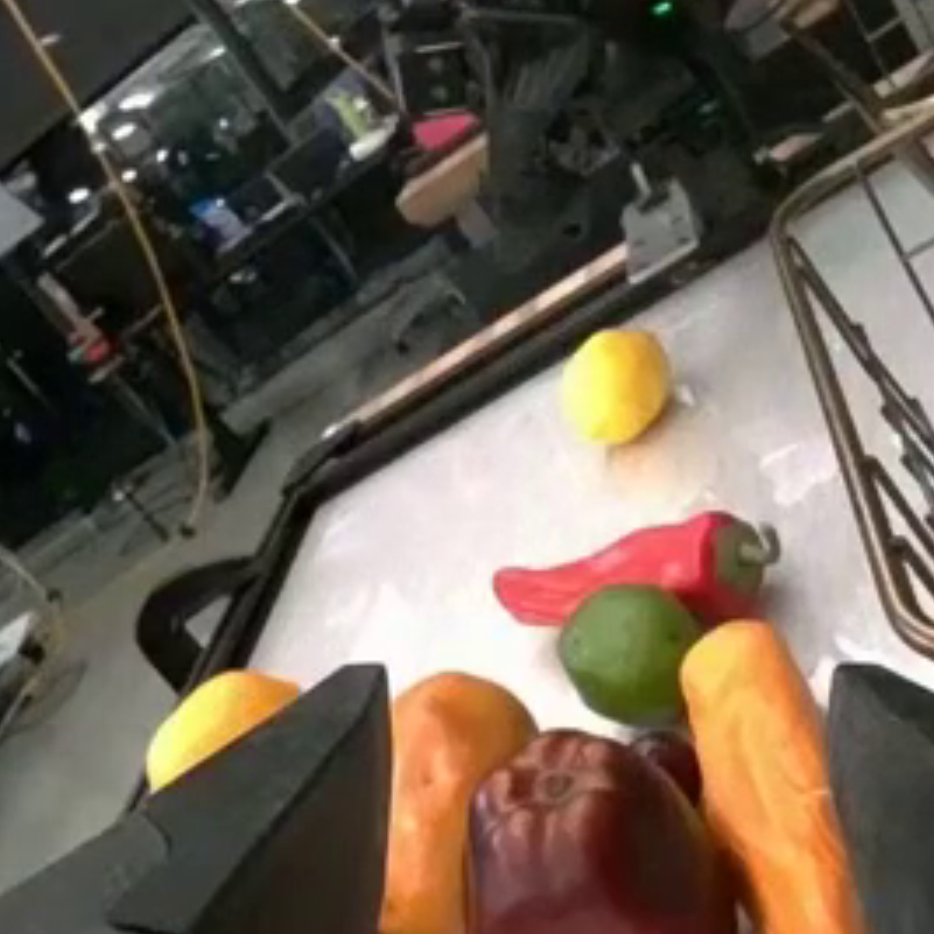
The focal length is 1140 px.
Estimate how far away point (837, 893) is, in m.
0.25
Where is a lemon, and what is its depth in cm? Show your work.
Pixel: (613, 372)
Edges: (617, 330), (617, 442)
Apparent size = 442 - 330 = 112 px
Physical size ≈ 5.7 cm
Distance from the camera = focal length × physical size / apparent size = 1140 × 5.7 / 112 = 58.0 cm
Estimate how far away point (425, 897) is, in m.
0.31
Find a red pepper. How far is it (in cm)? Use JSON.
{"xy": [708, 554], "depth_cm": 38.3}
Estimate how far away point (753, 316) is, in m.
0.60
